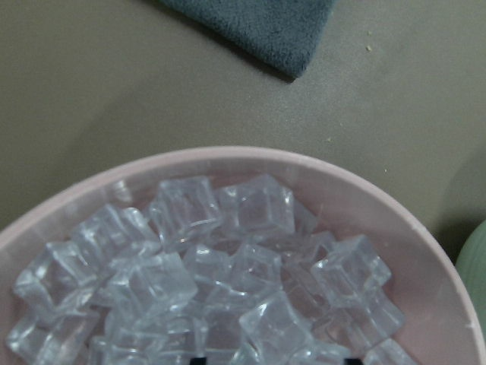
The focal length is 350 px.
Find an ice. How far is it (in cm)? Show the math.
Location: (186, 220)
Endpoints: (154, 222), (215, 200)
Apparent size = √((215 − 154)² + (222 − 200)²) = 65 px
Real size ≈ 3.0 cm
Distance = focal length × real size / apparent size = 350 × 3.0 / 65 = 16.2 cm
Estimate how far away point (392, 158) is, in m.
0.241
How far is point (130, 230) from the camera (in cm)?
15.4
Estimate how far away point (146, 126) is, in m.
0.199
